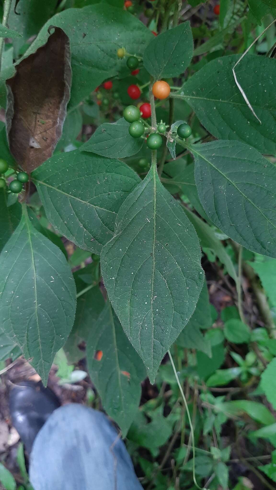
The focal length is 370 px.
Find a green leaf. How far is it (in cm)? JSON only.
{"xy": [152, 270], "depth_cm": 19.6}
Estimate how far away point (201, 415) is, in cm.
52.3
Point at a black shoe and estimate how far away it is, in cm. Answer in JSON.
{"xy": [31, 409], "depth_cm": 61.5}
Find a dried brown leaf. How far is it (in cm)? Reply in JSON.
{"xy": [39, 102], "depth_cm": 24.1}
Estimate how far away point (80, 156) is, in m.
0.221
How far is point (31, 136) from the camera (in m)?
0.246
